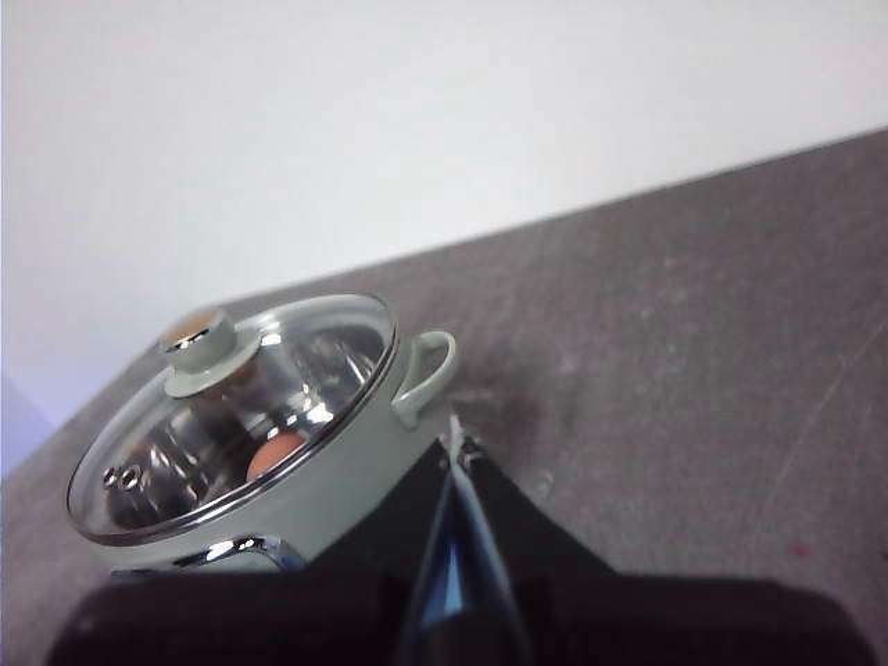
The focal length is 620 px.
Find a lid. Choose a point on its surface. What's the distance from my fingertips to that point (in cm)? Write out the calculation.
Where the fingertips would meet: pixel (454, 451), depth ≈ 13.4 cm
Lid: pixel (143, 465), depth ≈ 45.2 cm
Forward = object depth - fingertip depth = 45.2 - 13.4 = 31.8 cm
Right of the fingertips ≈ -22.4 cm
Down from the fingertips ≈ 7.1 cm
Straight-line distance = √(forward² + right² + down²) = √(31.8² + (-22.4)² + 7.1²) = 39.5 cm
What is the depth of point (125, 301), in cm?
116.7
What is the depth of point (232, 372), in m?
0.391
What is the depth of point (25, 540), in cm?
67.1
